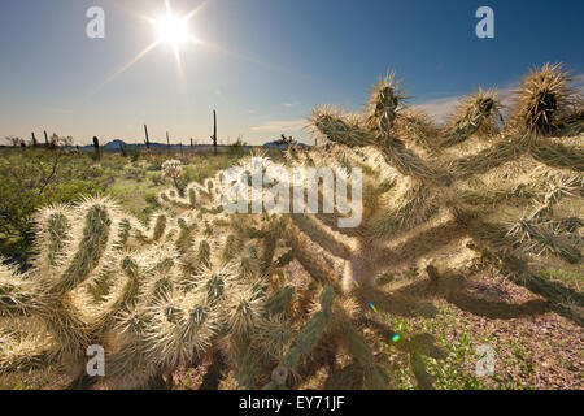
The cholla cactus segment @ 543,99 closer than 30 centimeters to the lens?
No.
